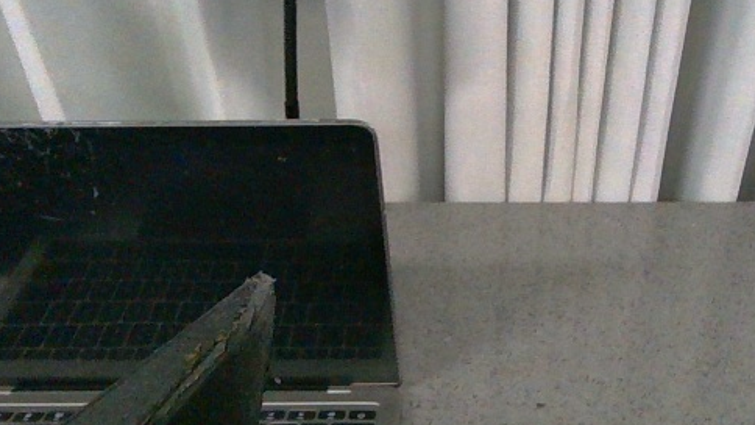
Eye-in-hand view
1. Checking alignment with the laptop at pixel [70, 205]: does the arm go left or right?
left
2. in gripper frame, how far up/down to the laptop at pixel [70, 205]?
0.106 m down
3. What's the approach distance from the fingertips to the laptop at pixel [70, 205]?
about 0.177 m
